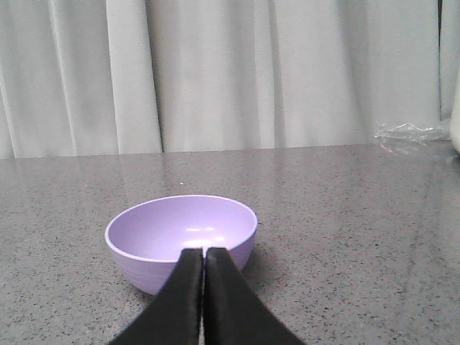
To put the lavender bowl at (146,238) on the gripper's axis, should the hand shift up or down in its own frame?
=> Down
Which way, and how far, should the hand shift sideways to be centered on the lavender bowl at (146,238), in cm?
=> Left 5.3 centimeters
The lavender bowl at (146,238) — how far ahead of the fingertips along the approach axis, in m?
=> 0.236 meters
